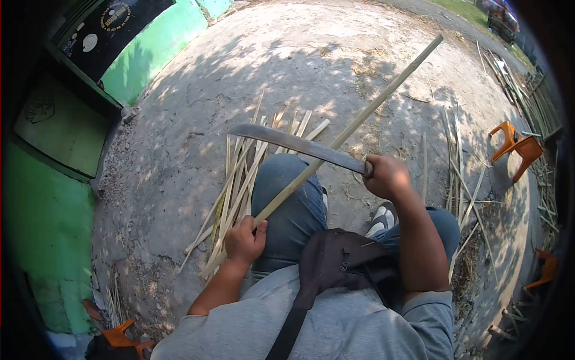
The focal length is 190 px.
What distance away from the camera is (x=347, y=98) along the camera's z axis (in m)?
0.920

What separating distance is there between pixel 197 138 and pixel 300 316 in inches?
41.09

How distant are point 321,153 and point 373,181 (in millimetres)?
125

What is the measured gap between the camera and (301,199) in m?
0.408

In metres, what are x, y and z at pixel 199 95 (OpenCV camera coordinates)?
(-0.630, -0.624, 1.091)

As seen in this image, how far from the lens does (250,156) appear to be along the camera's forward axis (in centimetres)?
85.5

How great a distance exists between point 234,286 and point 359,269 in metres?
0.265

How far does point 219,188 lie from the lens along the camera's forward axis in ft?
2.814

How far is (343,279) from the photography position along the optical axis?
0.851 ft

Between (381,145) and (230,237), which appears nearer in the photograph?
(230,237)

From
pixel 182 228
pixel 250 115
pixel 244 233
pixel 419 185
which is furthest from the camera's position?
pixel 250 115

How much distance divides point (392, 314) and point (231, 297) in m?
0.329

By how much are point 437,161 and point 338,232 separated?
0.780 m

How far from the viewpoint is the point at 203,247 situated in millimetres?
784

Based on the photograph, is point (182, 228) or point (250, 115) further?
point (250, 115)

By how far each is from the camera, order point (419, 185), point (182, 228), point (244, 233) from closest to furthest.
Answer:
point (244, 233), point (419, 185), point (182, 228)

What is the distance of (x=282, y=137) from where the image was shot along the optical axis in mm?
345

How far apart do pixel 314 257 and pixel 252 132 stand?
0.258 m

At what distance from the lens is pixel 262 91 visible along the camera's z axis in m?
0.981

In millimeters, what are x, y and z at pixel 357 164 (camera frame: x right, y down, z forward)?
(143, -39, 367)

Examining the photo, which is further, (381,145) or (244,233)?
(381,145)

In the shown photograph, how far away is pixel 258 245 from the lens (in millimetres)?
394

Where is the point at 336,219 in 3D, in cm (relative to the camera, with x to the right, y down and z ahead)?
(20.6, 15.6, 77.3)
